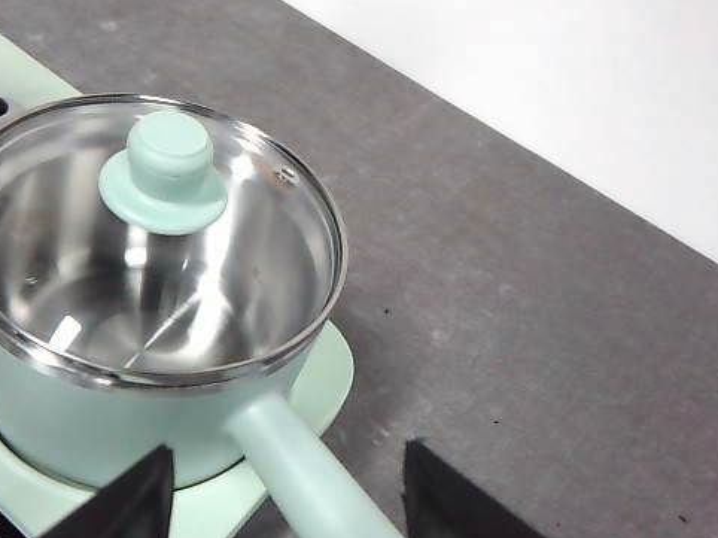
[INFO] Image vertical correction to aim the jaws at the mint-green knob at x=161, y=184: up
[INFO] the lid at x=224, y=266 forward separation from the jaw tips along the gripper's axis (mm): 184
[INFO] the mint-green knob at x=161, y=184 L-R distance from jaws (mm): left by 46
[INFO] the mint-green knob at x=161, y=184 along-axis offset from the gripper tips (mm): 138
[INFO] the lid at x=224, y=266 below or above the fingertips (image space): above
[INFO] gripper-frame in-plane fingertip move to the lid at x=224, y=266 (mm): left by 29; down by 21
